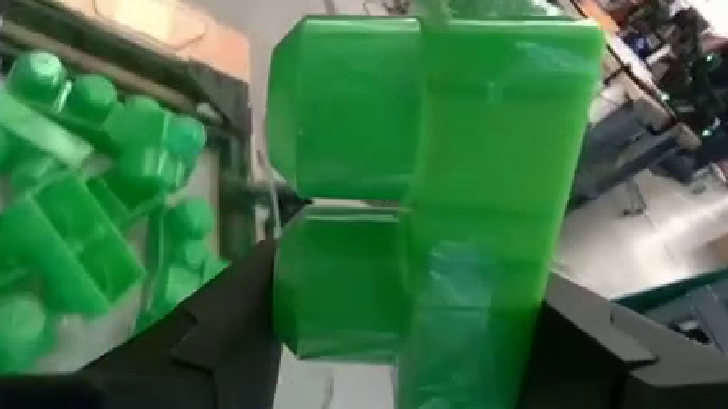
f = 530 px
Q1. Depth check: which is nearer the camera, the spot at pixel column 472, row 9 or the spot at pixel column 617, row 94?
A1. the spot at pixel column 472, row 9

Q2. Guess how far the spot at pixel column 585, row 194 is from the lens.
A2. 332.0 cm

Q3. Quick one: depth of the spot at pixel column 692, row 130?
A3. 301.0 cm

Q4. Report the point-to-point distance between the spot at pixel column 191, row 317 and the spot at pixel column 585, row 194.
A4. 351.9 cm

Q5. The spot at pixel column 472, row 9 is how far from the spot at pixel column 617, row 94?
A5. 313.5 cm

